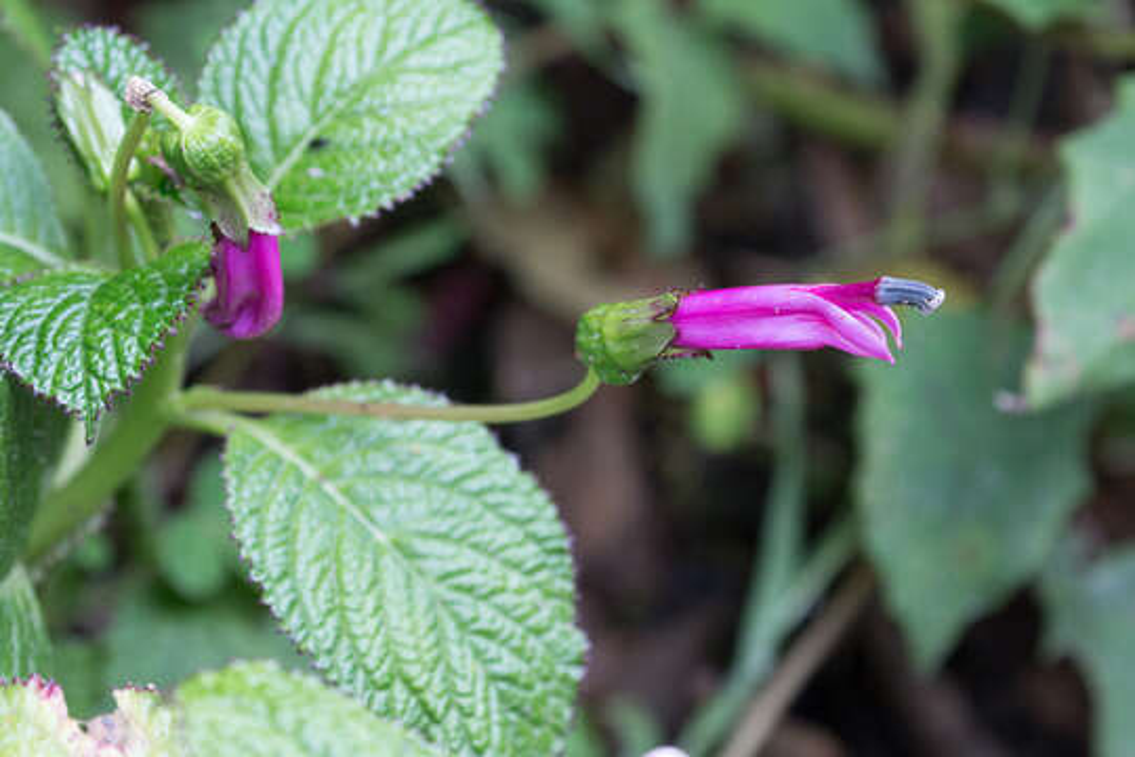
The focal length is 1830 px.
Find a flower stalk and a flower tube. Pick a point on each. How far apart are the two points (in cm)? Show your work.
Flower stalk: at (375, 408), depth: about 20.6 cm
Flower tube: at (749, 322), depth: about 18.8 cm
Difference in the image plane: about 4.1 cm
Depth difference = 20.6 - 18.8 = 1.8 cm
Total distance = sqrt(difference in the image plane^2 + depth difference^2) = sqrt(4.1^2 + 1.8^2) = 4.5 cm
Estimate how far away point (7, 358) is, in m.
0.180
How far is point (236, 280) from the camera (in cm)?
19.1
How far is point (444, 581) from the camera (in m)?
0.204
